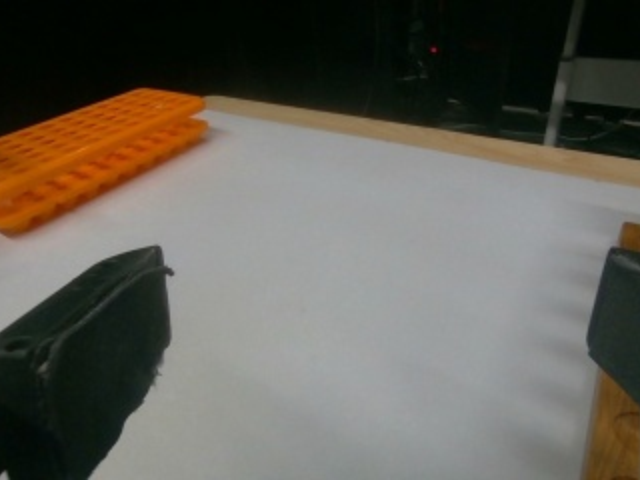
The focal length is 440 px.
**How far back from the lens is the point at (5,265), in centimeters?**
It's 34.8cm away.

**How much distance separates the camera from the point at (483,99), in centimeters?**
The point at (483,99) sits about 172.6cm away.

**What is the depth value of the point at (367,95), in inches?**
Roughly 62.6in.

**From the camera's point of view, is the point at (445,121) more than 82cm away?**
Yep.

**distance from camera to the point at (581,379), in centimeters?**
Depth: 21.1cm.

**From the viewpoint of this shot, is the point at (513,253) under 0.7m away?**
Yep.

